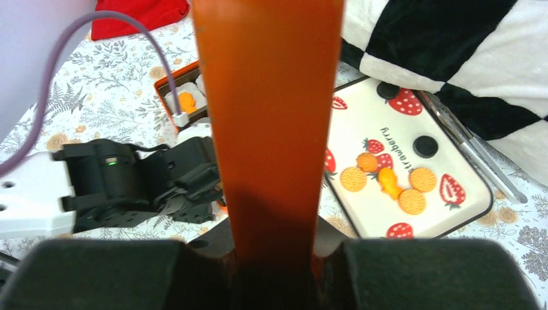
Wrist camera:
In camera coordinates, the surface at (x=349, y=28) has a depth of 50 cm.
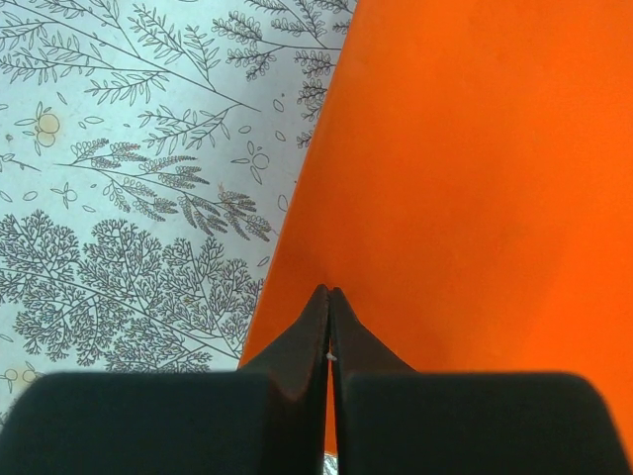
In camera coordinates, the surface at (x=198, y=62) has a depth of 22 cm.
